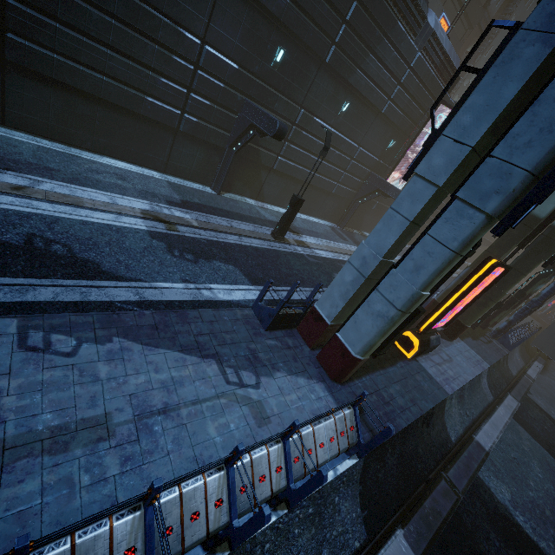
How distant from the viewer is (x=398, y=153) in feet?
73.5

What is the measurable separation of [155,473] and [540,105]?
9.16 metres

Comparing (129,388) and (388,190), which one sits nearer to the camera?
(129,388)

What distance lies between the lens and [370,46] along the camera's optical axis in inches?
598

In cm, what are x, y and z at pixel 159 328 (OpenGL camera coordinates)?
(-286, -123, -670)

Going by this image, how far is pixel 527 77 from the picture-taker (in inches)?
202

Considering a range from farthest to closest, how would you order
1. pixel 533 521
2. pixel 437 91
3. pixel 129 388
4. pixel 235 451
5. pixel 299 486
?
pixel 437 91 → pixel 533 521 → pixel 129 388 → pixel 299 486 → pixel 235 451

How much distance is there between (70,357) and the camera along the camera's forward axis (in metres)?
5.21

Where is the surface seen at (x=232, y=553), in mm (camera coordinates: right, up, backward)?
(-686, -4246, -4266)

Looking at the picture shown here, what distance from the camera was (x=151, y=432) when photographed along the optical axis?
16.0 ft

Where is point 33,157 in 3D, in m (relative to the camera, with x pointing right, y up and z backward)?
(-8.65, 4.25, -9.83)

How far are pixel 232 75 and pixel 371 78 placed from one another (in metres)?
8.86

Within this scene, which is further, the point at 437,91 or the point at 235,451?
the point at 437,91

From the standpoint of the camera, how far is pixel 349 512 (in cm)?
627

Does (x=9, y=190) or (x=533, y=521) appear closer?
(x=9, y=190)

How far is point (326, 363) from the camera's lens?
819cm

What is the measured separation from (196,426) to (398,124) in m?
22.6

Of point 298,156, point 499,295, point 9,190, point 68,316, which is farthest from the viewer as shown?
point 298,156

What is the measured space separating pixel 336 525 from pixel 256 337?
4543 millimetres

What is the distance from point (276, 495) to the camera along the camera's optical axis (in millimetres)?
4895

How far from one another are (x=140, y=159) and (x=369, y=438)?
48.7ft

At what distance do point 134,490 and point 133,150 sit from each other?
1366 centimetres

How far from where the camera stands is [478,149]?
589cm
